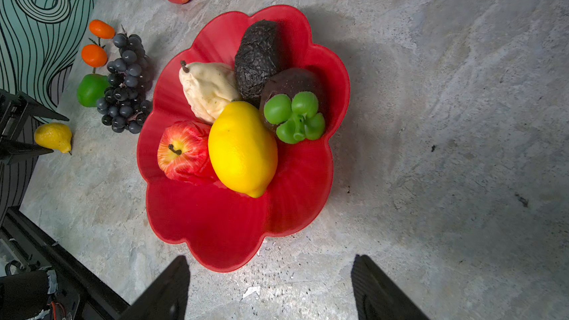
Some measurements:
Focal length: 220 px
Q1. How far ahead of the fingertips is the red fruit bowl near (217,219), measured along the gripper's pointing direction?
[A] 0.118 m [B] 0.226 m [C] 0.436 m [D] 0.838 m
A1. A

Q2. How big is the sideways gap from the hand to the red fruit bowl, and which way?
[A] 0.054 m right [B] 0.054 m left
A2. B

